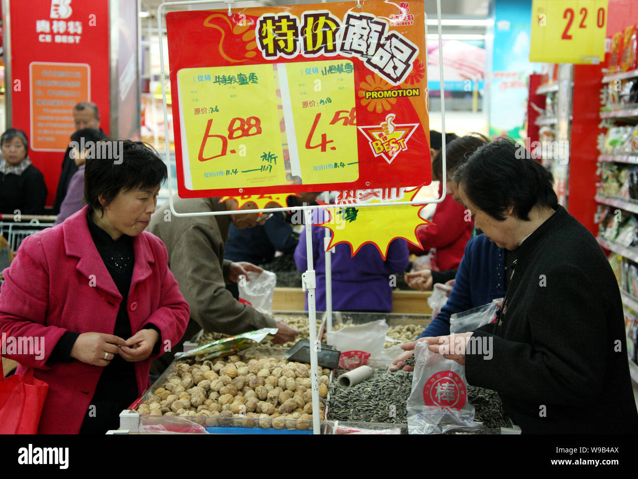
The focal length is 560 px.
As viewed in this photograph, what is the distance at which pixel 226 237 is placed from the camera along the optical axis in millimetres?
2888

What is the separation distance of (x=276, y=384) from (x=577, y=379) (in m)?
1.10

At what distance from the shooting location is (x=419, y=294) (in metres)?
3.87

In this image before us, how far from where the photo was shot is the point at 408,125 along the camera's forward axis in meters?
1.59

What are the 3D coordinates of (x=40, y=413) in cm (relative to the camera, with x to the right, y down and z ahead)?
(-88, 55, 175)

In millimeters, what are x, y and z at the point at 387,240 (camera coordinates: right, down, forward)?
(305, 6, 2477)

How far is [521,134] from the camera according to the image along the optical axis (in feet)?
27.7

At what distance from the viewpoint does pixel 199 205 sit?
2.56 metres

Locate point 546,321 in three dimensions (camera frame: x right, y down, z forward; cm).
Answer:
(61, 22, 150)

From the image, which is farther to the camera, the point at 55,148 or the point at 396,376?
the point at 55,148

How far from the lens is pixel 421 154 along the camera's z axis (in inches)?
63.6

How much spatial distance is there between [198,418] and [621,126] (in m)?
5.00

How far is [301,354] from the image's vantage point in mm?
2369

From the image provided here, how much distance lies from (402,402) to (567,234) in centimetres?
86

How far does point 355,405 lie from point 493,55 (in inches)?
323

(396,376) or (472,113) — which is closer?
(396,376)

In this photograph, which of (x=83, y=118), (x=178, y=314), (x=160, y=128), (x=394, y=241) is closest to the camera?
(x=178, y=314)

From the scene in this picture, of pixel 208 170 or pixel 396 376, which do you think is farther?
pixel 396 376

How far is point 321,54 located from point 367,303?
78.6 inches

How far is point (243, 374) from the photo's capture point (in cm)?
220

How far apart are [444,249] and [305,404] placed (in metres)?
2.20

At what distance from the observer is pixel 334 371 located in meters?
2.42

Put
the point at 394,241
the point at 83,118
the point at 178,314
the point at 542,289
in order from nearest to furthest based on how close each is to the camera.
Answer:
the point at 542,289 → the point at 178,314 → the point at 394,241 → the point at 83,118
